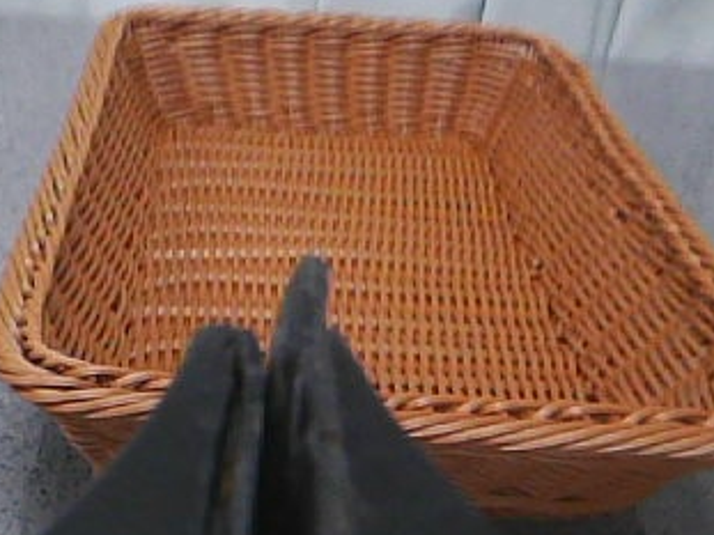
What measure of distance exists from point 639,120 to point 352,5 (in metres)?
0.207

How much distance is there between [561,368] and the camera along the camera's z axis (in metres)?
0.437

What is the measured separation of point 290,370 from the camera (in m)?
0.110

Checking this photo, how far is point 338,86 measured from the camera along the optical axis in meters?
0.595

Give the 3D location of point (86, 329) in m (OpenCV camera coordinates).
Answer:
(-0.093, 0.021, 0.384)

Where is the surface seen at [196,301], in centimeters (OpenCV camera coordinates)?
(-6.3, 1.4, 44.3)

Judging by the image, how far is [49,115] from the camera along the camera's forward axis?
604 millimetres

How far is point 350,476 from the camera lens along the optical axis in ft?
0.284

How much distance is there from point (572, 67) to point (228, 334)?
475 millimetres

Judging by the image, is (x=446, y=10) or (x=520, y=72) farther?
(x=446, y=10)

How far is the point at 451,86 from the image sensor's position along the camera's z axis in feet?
1.979

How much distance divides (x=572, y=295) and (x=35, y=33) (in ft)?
1.382

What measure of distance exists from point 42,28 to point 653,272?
0.457m

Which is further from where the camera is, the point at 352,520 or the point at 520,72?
the point at 520,72

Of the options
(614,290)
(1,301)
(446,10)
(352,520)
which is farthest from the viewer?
(446,10)

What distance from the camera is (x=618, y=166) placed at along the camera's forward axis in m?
0.475

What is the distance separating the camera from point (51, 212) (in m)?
0.383

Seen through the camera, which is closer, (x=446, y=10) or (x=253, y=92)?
(x=253, y=92)

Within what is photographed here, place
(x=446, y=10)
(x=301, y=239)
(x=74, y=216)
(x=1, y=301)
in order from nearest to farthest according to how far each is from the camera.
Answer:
1. (x=1, y=301)
2. (x=74, y=216)
3. (x=301, y=239)
4. (x=446, y=10)

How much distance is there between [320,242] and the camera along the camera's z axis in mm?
497

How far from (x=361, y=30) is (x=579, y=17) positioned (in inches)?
9.99

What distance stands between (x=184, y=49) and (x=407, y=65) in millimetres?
119

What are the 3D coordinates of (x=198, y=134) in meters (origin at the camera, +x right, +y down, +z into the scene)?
(-0.083, -0.069, 0.580)
